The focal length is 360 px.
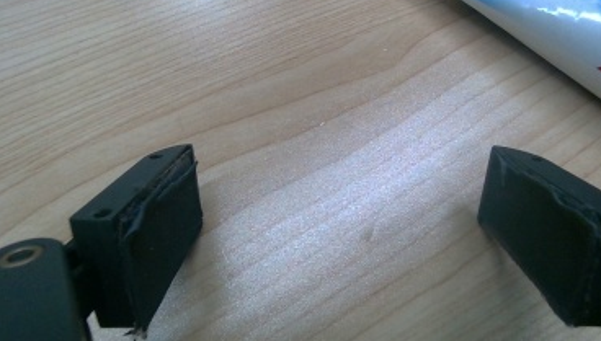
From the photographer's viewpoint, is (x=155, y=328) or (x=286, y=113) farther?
(x=286, y=113)

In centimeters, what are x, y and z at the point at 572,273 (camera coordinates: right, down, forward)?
(4.9, 1.9, 6.1)

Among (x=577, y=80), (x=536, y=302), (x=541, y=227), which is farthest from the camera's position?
(x=577, y=80)

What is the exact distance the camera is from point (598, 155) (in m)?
0.109

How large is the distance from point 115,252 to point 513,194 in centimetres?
8.1

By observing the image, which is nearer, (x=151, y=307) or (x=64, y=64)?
(x=151, y=307)

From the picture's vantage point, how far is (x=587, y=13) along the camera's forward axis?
0.342 feet

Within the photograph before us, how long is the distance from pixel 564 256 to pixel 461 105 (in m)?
0.067

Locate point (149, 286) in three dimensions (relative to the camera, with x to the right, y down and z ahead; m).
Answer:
(-0.030, 0.023, 0.072)

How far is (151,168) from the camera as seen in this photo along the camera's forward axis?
80mm

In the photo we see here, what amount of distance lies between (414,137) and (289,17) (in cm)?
6.7

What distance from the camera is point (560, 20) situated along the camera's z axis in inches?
4.25

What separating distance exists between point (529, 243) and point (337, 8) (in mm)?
108

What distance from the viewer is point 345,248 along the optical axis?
9.9 cm

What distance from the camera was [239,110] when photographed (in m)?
0.119

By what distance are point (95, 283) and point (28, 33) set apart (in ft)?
0.386

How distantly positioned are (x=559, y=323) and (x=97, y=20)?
0.595 feet

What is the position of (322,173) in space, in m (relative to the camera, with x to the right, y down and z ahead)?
(0.007, 0.001, 0.109)

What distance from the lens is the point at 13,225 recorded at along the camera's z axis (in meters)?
0.105

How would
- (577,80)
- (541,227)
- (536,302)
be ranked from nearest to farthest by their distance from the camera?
(541,227), (536,302), (577,80)

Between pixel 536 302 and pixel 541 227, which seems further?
pixel 536 302

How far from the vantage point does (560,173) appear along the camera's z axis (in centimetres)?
7.1

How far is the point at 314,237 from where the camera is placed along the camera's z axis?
101 mm
